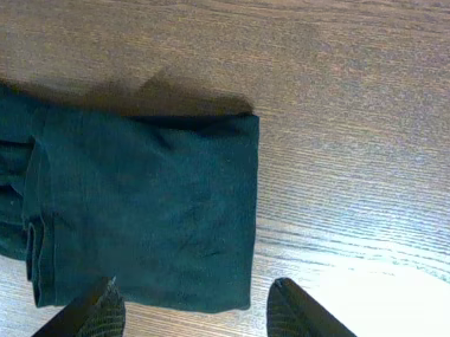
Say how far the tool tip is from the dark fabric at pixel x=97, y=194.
About 19.3 centimeters
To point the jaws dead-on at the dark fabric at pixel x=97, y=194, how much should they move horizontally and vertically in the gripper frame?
6.9 centimeters left, 6.8 centimeters down
